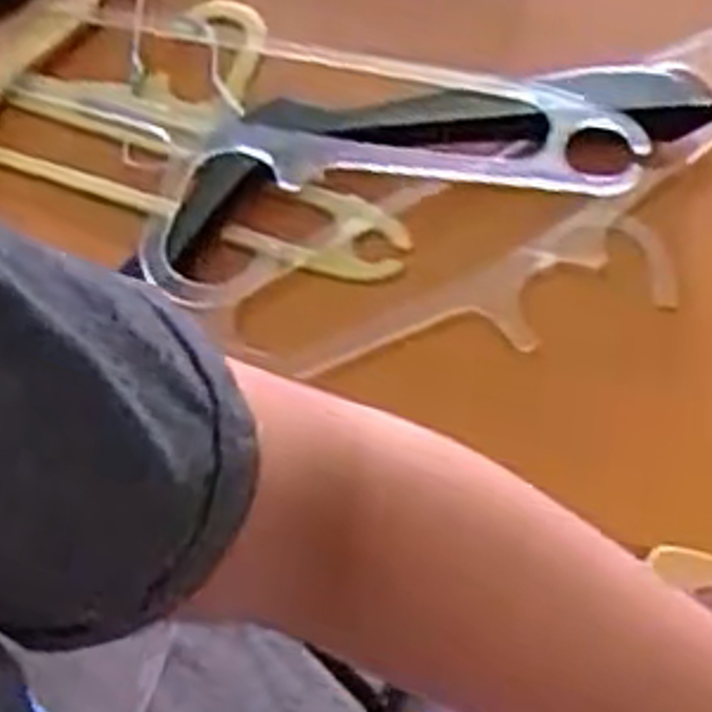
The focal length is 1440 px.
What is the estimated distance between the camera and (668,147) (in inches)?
29.89

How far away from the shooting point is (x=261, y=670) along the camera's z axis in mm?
1339

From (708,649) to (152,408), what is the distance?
182 millimetres

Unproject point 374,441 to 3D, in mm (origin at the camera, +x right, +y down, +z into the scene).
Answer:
(5, 25, 416)

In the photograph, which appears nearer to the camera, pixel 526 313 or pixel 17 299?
pixel 17 299

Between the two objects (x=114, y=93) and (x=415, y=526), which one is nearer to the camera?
(x=415, y=526)

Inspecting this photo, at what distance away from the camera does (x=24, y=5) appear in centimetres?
79.0

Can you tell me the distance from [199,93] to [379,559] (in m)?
0.417

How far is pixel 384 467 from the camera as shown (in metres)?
0.416

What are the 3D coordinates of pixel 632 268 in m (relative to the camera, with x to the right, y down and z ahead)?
(0.139, -0.044, 0.724)

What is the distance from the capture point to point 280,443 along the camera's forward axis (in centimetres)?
41.2

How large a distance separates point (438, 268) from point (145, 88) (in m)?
0.185

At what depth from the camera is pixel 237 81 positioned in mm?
766

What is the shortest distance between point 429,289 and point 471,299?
0.079 ft

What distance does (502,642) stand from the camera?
41.9 centimetres

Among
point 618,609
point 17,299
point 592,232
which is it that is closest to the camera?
point 17,299

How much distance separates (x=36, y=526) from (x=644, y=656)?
192 millimetres

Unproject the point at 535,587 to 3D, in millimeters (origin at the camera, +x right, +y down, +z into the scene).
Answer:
(52, 67, 414)

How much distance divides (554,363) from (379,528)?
315 mm

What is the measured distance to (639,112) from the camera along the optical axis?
731 millimetres

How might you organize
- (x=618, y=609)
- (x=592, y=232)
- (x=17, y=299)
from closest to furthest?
(x=17, y=299)
(x=618, y=609)
(x=592, y=232)

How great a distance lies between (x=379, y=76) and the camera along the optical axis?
0.749m

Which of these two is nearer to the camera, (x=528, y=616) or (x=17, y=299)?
(x=17, y=299)
